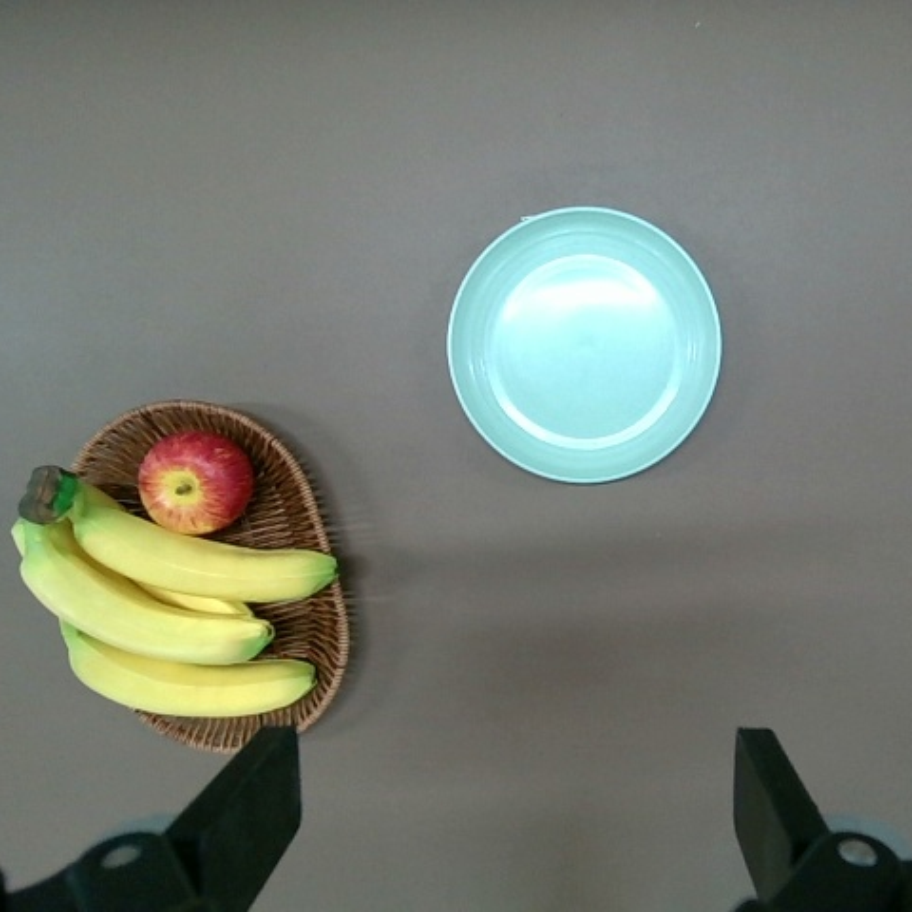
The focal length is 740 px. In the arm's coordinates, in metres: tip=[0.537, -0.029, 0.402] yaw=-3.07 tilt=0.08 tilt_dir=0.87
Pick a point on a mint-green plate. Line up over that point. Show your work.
Mint-green plate: at (584, 337)
Where the gripper would land: (584, 470)
Offset right in the picture ~ 0.001 m
Offset up in the picture ~ 0.097 m
Picture right, in the arm's axes = (cos(yaw), sin(yaw)) = (cos(-3.07), sin(-3.07)) = (-0.997, -0.072)
Picture up, in the arm's axes = (-sin(yaw), cos(yaw)) = (0.072, -0.997)
Move = offset right * picture right + offset up * picture up = 0.001 * (-0.997, -0.072) + 0.097 * (0.072, -0.997) = (0.006, -0.097) m
Target = tip + move = (0.537, -0.029) + (0.006, -0.097) = (0.543, -0.126) m
Length of the move = sqrt(0.006**2 + (-0.097)**2) = 0.097 m
Lined up to begin with (within 0.02 m)? 0.097 >= 0.02, so no
